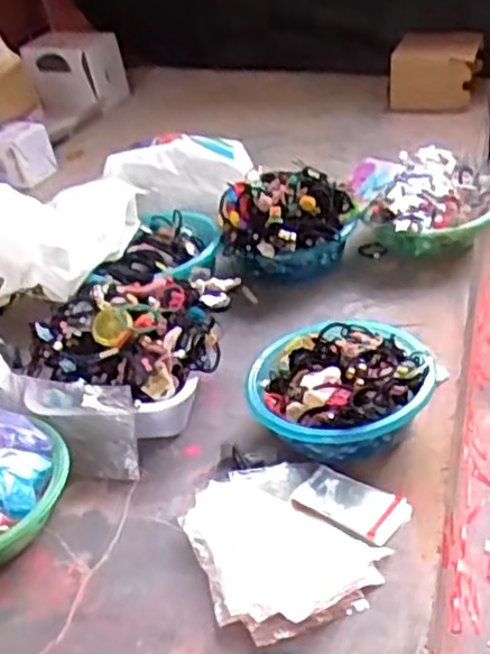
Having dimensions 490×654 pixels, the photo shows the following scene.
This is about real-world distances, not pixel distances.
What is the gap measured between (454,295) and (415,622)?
601mm

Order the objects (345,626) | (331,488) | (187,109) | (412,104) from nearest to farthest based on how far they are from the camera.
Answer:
(345,626) < (331,488) < (412,104) < (187,109)

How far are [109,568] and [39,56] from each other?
1.696 metres

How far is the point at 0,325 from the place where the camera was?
1.314 meters

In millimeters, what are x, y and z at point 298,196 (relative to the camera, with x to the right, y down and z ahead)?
(86, -194, 1219)

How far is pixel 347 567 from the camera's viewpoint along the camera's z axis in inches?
29.42

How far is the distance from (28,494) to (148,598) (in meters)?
0.174

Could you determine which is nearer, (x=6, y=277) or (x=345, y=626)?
(x=345, y=626)

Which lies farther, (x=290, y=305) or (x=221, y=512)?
(x=290, y=305)

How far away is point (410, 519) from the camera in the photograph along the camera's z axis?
802 mm

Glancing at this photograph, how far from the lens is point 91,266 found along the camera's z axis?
1.247 meters

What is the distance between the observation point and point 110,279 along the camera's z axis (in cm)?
109.2

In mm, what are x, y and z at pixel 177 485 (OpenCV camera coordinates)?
(-81, 190, 907)

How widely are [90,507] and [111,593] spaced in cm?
13.8

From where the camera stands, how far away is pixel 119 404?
3.008 ft

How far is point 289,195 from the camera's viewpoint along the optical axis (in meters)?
1.217

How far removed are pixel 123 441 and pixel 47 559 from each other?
6.53 inches

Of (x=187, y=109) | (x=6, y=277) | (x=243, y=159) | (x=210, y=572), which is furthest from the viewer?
(x=187, y=109)

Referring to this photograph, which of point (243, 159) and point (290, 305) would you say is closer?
point (290, 305)

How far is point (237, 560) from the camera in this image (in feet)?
2.503

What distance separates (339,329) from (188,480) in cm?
27.0

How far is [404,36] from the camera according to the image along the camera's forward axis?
7.009 ft

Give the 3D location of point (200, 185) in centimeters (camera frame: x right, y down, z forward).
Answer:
(-7.3, -23.7, 140.7)
